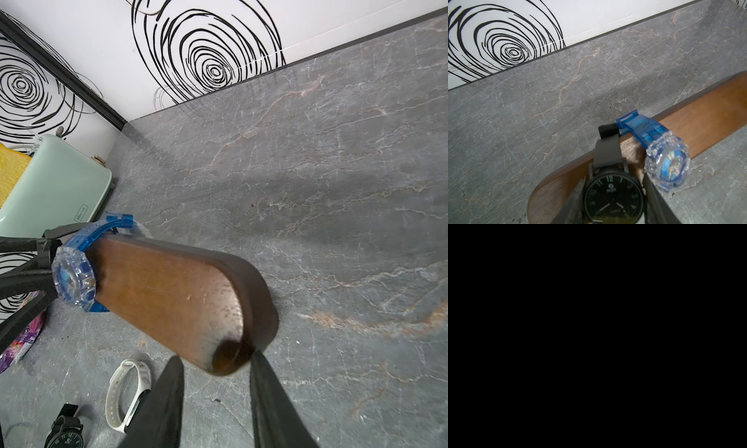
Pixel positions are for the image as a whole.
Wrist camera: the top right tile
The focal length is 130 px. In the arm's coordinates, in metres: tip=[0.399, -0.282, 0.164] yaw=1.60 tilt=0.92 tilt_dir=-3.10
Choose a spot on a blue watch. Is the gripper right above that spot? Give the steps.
Blue watch: pixel (667, 164)
Spot straight below the gripper: (614, 184)
Error right in the image: about 0.040 m
Error up in the image: about 0.012 m
Image right, in the arm's axes = (cos(yaw), sin(yaw)) = (cos(1.60), sin(1.60)) = (-0.029, 1.000)
Image up, in the arm's axes = (-sin(yaw), cos(yaw)) = (-1.000, -0.029)
Move = error right * image right + error up * image up = 0.040 * (-0.029, 1.000) + 0.012 * (-1.000, -0.029) = (-0.013, 0.040) m
Target = tip + move = (0.399, -0.282) + (-0.013, 0.040) = (0.386, -0.242) m
Length of the move = sqrt((-0.013)^2 + 0.040^2) = 0.042 m
Lined up (within 0.02 m)? 0.042 >= 0.02, so no
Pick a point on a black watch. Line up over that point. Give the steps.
Black watch: pixel (613, 195)
Spot straight below the gripper: (614, 184)
Error right in the image: about 0.000 m
Error up in the image: about -0.006 m
Image right, in the arm's axes = (cos(yaw), sin(yaw)) = (cos(1.60), sin(1.60)) = (-0.029, 1.000)
Image up, in the arm's axes = (-sin(yaw), cos(yaw)) = (-1.000, -0.029)
Move = error right * image right + error up * image up = 0.000 * (-0.029, 1.000) + (-0.006) * (-1.000, -0.029) = (0.006, 0.000) m
Target = tip + move = (0.399, -0.282) + (0.006, 0.000) = (0.405, -0.282) m
Length of the move = sqrt(0.006^2 + 0.000^2) = 0.006 m
Lined up already (within 0.02 m)? 0.006 < 0.02, so yes
